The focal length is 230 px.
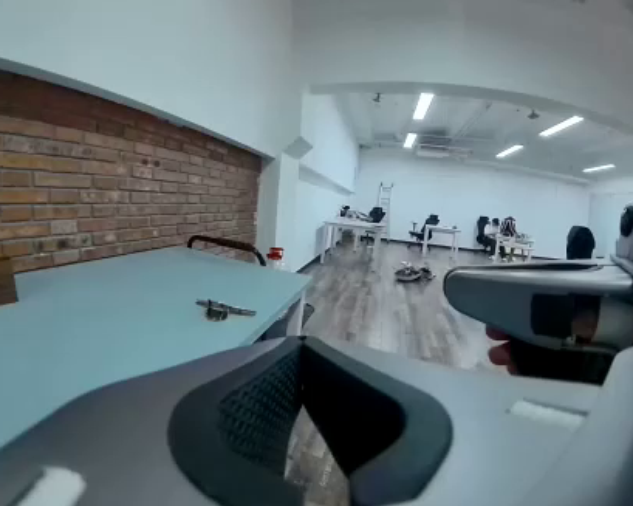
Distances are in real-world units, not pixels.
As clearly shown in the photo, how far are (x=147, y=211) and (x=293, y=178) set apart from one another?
4.600ft

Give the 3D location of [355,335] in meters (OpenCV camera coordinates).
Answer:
(0.332, 0.705, 1.971)

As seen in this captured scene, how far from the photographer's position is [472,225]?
5.872 metres

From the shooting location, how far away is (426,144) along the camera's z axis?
5486 millimetres

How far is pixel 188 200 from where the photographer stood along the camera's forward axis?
119.3 centimetres

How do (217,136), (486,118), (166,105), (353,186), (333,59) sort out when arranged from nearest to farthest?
(166,105) < (217,136) < (333,59) < (486,118) < (353,186)

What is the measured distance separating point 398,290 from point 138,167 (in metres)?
3.059

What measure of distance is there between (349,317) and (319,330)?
384mm

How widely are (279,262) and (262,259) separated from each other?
59.2cm

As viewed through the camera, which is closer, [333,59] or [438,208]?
[333,59]

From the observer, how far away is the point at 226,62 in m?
1.022

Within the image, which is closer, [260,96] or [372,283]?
[260,96]

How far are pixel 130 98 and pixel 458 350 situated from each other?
2642 mm

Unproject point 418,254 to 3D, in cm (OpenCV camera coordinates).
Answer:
(238.1, 6.7, 527.1)

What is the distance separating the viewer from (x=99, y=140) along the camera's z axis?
63.3 cm

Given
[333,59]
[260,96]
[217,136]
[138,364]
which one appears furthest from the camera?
[333,59]

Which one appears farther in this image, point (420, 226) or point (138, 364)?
point (420, 226)

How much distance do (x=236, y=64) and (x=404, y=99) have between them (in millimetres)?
3620

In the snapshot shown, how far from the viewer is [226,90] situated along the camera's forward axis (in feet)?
3.584

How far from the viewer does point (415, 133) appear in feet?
16.191

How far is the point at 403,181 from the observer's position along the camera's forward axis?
19.569 ft

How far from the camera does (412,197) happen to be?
6.004 metres

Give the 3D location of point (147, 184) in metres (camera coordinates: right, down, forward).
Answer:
(-0.801, -0.309, 0.917)
